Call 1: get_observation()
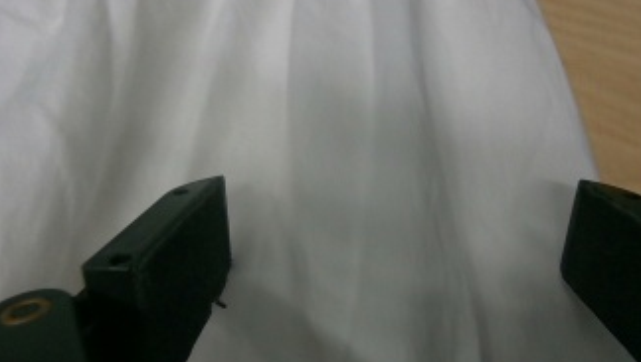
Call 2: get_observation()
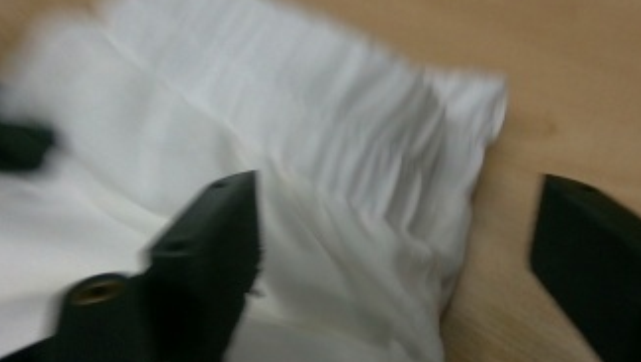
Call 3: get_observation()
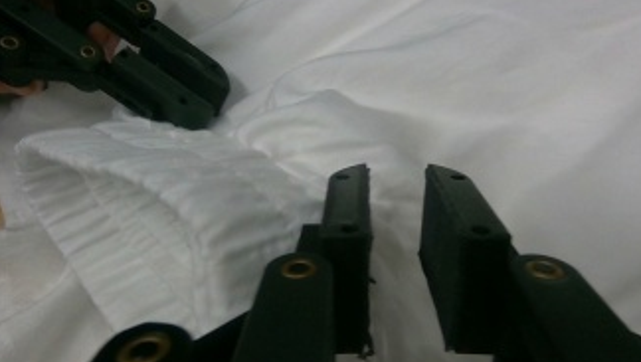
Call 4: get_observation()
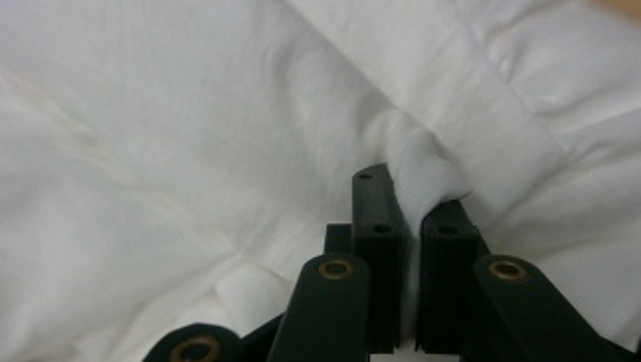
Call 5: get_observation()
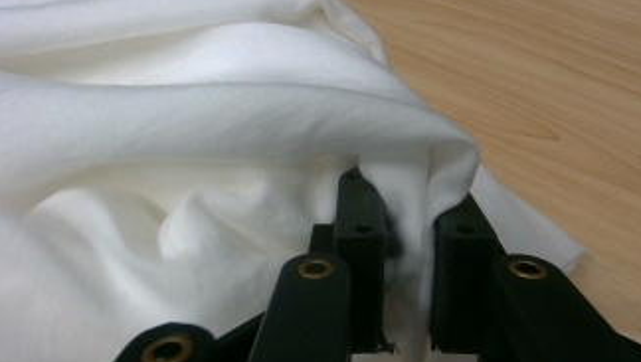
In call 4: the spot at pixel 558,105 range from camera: 12.5 cm
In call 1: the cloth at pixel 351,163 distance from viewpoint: 12.6 cm
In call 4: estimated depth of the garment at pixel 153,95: 16.4 cm
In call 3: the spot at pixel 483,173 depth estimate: 18.0 cm
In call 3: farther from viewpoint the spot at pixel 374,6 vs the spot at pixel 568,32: The spot at pixel 374,6
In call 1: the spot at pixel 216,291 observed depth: 9.4 cm
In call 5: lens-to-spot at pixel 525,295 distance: 6.2 cm
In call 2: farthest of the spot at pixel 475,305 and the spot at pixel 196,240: The spot at pixel 475,305
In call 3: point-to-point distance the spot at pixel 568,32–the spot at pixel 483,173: 9.9 cm
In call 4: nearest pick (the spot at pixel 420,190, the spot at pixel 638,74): The spot at pixel 420,190
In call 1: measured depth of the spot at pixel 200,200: 8.7 cm
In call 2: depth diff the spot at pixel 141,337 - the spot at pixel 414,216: -6.2 cm
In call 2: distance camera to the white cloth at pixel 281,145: 13.4 cm
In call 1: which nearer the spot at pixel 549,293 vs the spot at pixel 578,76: The spot at pixel 549,293
